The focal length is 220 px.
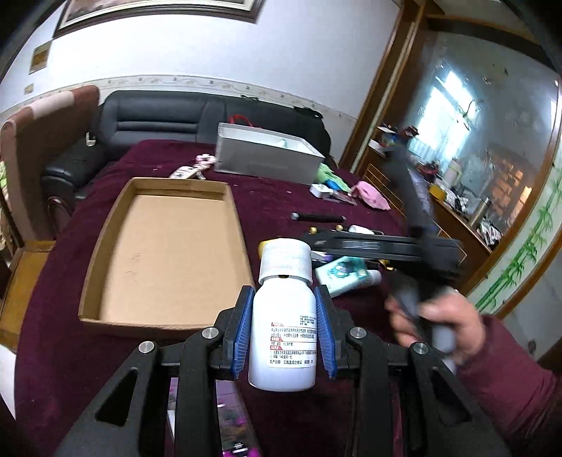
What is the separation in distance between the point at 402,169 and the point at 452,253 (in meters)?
0.086

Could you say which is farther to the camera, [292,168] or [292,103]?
[292,103]

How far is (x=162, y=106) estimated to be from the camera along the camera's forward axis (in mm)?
1057

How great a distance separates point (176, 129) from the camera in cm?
116.9

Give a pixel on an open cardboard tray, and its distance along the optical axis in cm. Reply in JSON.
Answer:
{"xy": [169, 253], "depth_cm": 28.8}

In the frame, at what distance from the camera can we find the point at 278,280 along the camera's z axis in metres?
0.106

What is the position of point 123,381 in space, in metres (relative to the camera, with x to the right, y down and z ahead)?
(-0.055, 0.049, 0.046)

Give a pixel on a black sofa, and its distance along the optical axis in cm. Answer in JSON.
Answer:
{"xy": [169, 120], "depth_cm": 112.3}

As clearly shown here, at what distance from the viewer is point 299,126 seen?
1481mm

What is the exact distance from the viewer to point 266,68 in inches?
50.19

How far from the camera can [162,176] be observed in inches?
17.11

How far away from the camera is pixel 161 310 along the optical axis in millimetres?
221

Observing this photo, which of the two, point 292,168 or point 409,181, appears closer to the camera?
point 409,181

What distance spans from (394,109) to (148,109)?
173.5 centimetres

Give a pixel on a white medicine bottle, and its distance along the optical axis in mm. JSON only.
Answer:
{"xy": [283, 330], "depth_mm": 91}

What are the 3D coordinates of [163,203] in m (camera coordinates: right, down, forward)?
(-0.227, -0.065, 0.364)

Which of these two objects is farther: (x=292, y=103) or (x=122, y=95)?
(x=292, y=103)

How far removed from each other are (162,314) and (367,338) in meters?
0.235

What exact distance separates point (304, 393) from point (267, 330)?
179 mm

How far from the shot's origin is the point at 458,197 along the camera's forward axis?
34.53 inches
